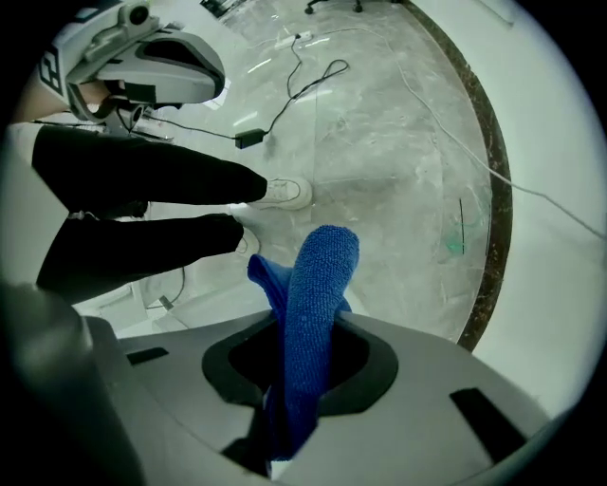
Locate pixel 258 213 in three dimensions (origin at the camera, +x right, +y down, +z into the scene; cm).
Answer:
(-18.4, -11.0, 55.9)

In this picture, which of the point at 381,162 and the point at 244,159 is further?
the point at 244,159

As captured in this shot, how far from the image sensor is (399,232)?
0.373 metres

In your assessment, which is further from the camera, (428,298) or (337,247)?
(428,298)

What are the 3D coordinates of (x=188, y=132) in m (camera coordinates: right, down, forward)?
(-0.935, -0.874, 0.800)

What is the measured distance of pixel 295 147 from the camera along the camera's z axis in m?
0.477

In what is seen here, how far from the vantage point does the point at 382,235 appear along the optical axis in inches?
15.49

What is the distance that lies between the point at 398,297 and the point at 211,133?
4.103 ft

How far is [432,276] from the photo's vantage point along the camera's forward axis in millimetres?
341

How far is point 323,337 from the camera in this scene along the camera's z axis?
0.220 feet

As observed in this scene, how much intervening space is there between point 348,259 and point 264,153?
61.3cm

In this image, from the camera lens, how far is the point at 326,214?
454mm

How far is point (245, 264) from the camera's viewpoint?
1.939ft

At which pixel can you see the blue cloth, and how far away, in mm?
(321, 305), 72 mm

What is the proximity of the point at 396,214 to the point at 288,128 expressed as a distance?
506 millimetres

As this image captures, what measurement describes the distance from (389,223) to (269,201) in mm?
391

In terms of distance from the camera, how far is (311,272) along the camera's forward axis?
0.084 metres

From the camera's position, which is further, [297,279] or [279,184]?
[279,184]
